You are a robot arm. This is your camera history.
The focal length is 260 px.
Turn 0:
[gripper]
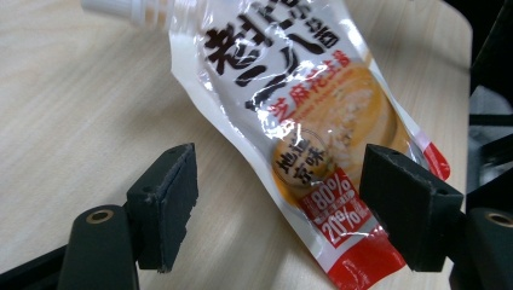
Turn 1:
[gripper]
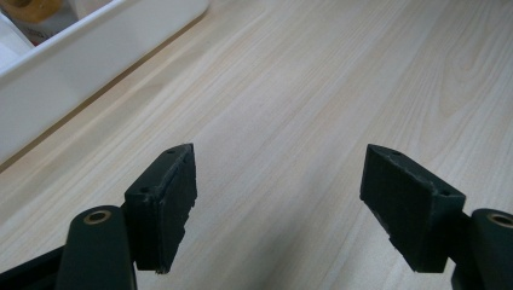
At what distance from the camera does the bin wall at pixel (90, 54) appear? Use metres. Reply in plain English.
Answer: It's 0.150 m away.
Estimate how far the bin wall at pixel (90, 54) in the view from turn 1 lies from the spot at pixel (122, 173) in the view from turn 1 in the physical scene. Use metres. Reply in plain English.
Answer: Roughly 0.071 m.
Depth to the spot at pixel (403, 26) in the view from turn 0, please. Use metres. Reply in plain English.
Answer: It's 0.231 m away.
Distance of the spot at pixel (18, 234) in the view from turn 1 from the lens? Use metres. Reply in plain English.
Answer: It's 0.135 m away.
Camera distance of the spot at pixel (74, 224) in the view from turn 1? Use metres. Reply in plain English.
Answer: Looks like 0.064 m.
